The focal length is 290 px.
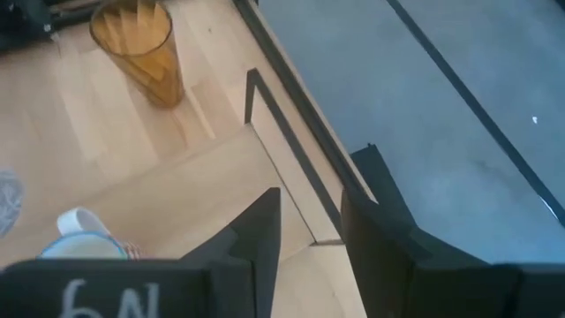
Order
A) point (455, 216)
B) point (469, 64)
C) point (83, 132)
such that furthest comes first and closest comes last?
1. point (469, 64)
2. point (455, 216)
3. point (83, 132)

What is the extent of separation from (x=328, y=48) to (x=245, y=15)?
1.161 meters

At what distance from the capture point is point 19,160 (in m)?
0.415

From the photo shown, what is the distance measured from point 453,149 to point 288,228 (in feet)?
4.707

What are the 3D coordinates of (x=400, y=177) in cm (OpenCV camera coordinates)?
(58.4, 9.3, 142.0)

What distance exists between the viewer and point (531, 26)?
6.108 ft

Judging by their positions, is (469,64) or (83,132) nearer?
(83,132)

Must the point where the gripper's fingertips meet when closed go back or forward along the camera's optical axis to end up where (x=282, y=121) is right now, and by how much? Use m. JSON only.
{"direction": "forward", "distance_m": 0.185}

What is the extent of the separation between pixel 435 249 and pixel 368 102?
1.561 m

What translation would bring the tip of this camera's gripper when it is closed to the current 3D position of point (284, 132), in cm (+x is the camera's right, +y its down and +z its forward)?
(-0.8, -4.6, 18.3)

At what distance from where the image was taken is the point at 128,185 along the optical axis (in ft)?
1.267

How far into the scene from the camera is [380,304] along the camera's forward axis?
70 mm

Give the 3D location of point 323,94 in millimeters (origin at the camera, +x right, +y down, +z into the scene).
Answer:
(214, -335, 1502)

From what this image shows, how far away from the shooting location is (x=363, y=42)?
164.5 centimetres

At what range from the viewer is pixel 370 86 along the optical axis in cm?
156.1

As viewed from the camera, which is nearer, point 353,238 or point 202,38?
point 353,238

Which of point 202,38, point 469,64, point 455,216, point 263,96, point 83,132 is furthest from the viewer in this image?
point 469,64

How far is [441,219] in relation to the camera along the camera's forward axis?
138.0 centimetres

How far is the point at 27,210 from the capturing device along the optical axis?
39.6 cm

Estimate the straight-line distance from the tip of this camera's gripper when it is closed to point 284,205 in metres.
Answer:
0.303

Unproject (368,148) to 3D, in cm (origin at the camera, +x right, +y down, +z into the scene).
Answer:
(26.7, -3.2, 89.0)

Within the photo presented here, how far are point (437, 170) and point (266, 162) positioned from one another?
132.0 centimetres

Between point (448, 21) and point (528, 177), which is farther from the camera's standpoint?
point (448, 21)

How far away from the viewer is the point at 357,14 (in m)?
1.705

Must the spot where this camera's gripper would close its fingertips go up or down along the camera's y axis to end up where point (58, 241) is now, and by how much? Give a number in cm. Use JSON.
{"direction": "down", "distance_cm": 5.7}

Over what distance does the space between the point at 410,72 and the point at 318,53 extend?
0.540 m
